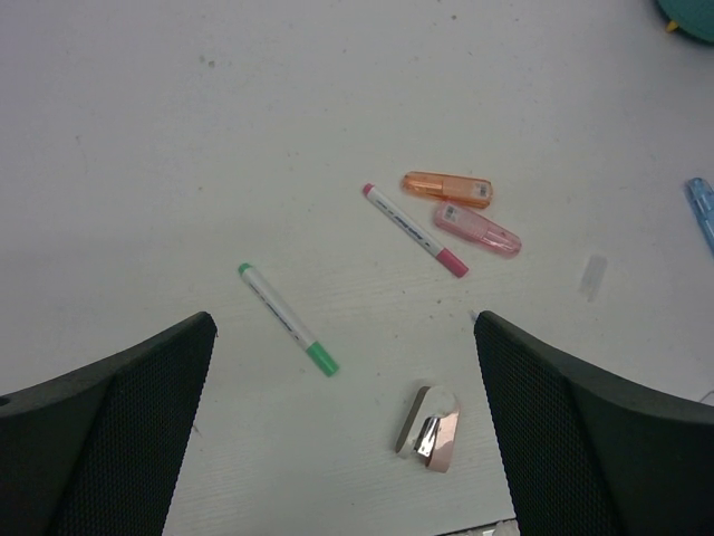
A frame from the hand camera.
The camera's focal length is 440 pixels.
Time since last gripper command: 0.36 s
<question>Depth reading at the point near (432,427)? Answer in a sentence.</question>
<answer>The camera is separated from the point near (432,427) by 34.6 centimetres.</answer>
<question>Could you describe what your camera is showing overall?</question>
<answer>I'm looking down at a pale, lightly marked surface with pens and other small stationery-like items scattered across it. Two white pens with colored ends lie near the middle, close to an orange and a pink translucent item, and a small pale pink and metallic object sits lower down. My two dark gripper fingers reach in from the bottom corners, and a blue item and part of a teal object show at the right edge.</answer>
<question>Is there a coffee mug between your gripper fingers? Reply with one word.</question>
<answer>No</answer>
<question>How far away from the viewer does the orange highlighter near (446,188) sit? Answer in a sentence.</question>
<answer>Judging by eye, the orange highlighter near (446,188) is 40.6 centimetres from the camera.</answer>
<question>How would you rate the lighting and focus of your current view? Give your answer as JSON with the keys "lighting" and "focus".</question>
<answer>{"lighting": "dim but even", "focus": "slightly soft"}</answer>
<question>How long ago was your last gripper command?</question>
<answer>My last gripper command was 0.36 s ago.</answer>
